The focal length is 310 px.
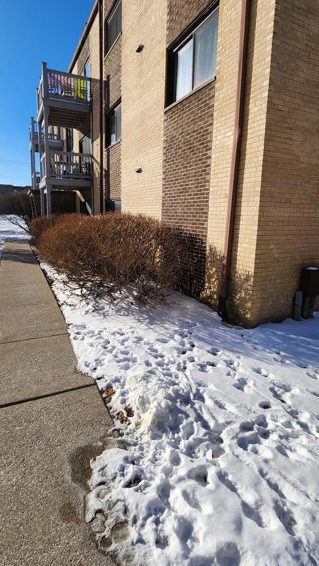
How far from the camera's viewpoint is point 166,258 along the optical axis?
5.24 m

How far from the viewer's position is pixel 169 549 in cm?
169

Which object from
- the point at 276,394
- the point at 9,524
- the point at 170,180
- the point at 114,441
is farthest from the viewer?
the point at 170,180

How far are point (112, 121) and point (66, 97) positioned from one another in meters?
2.94

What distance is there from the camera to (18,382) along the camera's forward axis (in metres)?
3.12

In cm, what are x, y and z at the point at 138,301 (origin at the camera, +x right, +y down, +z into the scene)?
(-36, 29, 512)

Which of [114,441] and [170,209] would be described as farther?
[170,209]

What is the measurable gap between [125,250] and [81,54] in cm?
1631

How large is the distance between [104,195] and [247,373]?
1072 cm

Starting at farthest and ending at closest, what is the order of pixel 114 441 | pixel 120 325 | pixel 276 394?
pixel 120 325
pixel 276 394
pixel 114 441

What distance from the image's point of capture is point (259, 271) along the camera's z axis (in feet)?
15.0

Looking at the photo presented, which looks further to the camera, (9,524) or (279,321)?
(279,321)

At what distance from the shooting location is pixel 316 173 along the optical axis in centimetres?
477

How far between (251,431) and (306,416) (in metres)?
0.58

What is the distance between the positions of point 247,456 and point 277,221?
10.9ft

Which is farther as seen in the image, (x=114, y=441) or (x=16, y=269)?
(x=16, y=269)

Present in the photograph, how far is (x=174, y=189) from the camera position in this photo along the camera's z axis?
6700mm

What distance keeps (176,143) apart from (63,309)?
4.25 meters

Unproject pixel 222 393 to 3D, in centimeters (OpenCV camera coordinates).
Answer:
(59, 104, 299)

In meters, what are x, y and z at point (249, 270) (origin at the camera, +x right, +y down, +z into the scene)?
(1.34, -0.20, 4.56)

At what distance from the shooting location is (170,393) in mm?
2860

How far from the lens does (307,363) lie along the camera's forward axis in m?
3.68

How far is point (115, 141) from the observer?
1126cm
